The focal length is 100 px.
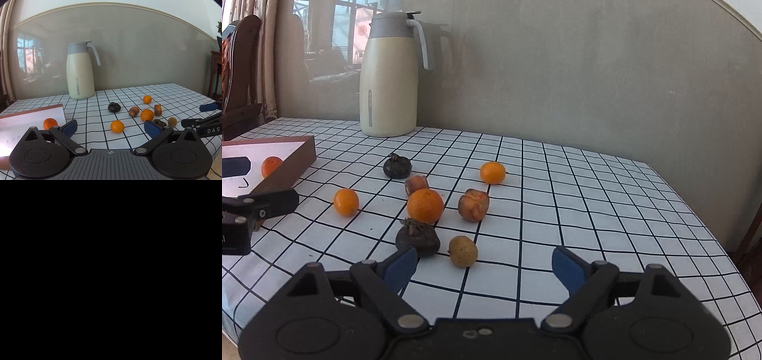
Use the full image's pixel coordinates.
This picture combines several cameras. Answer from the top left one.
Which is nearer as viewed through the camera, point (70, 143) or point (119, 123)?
point (70, 143)

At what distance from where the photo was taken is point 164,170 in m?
0.039

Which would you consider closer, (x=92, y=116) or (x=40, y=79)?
(x=92, y=116)

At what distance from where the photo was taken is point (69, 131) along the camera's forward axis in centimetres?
10.9

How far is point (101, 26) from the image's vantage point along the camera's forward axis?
1.658 ft

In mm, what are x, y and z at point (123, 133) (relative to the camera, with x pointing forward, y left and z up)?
(244, -31, -94)

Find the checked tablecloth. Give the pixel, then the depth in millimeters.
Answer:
(173, 94), 472 millimeters

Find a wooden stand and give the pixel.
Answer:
(211,75)

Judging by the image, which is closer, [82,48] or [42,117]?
[42,117]

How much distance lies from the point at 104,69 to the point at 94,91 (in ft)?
0.500

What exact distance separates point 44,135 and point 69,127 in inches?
1.34

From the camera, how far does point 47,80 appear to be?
1.775ft

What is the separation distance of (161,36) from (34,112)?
0.831 m

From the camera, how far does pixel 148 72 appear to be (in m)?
0.640

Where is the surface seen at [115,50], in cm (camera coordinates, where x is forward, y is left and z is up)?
(56.6, -2.6, 26.2)

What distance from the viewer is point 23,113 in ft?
0.846

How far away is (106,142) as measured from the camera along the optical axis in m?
0.216

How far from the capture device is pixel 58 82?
560 millimetres

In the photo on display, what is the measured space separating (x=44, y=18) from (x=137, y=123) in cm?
76.0

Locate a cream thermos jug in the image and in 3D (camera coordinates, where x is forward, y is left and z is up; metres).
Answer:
(79, 72), at (0.437, 0.137, 0.104)
